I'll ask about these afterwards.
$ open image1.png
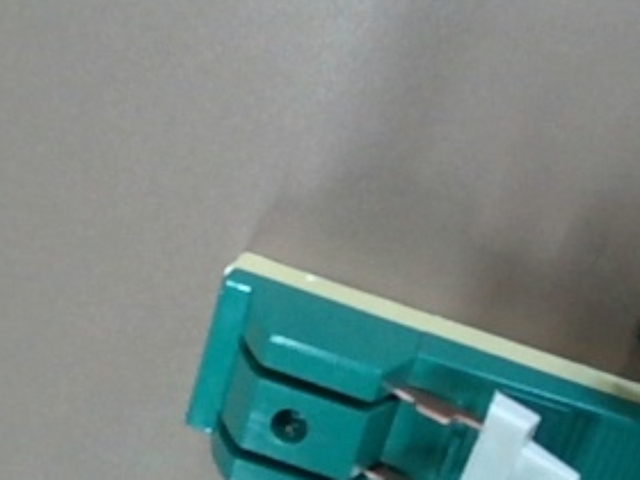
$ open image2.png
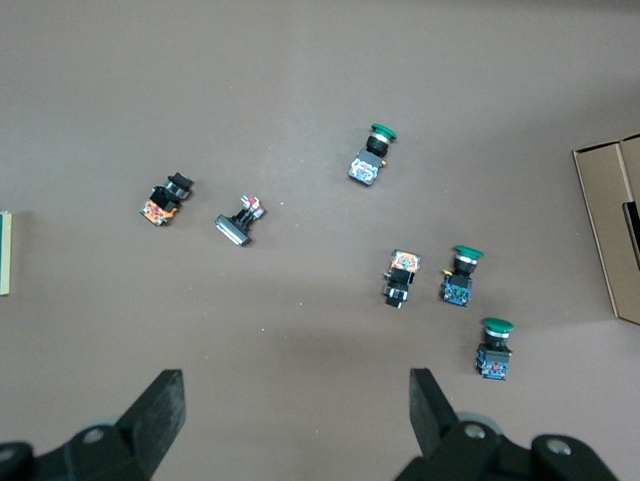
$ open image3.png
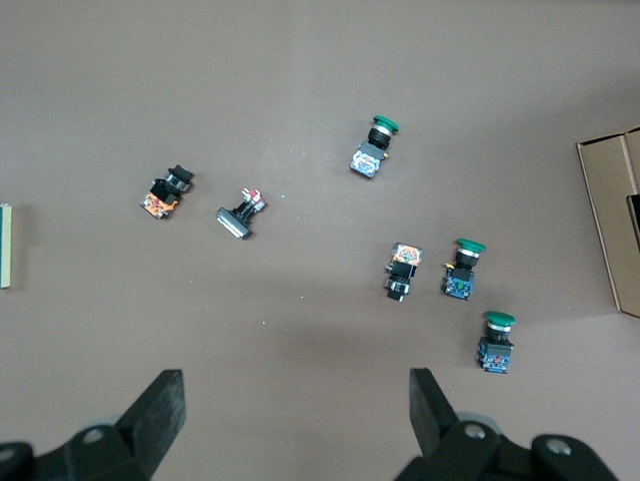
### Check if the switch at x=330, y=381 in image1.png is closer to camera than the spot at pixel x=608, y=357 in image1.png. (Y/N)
Y

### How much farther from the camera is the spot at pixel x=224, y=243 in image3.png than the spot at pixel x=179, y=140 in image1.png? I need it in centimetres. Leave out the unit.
31.4

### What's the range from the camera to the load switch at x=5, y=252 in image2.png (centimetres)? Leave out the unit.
55.8

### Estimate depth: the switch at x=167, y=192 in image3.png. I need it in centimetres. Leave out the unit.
52.7

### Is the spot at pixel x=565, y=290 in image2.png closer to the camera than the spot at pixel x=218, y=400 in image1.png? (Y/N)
N

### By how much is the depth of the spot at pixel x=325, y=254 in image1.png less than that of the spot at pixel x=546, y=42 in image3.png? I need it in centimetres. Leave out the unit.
27.6

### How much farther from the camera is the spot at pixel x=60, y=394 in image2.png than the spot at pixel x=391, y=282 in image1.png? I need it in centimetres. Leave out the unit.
34.3

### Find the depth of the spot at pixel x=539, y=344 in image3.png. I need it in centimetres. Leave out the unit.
54.0

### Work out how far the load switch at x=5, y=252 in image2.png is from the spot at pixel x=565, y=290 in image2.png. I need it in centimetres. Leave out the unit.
80.3

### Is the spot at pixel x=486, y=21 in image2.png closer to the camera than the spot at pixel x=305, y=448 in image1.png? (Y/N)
N

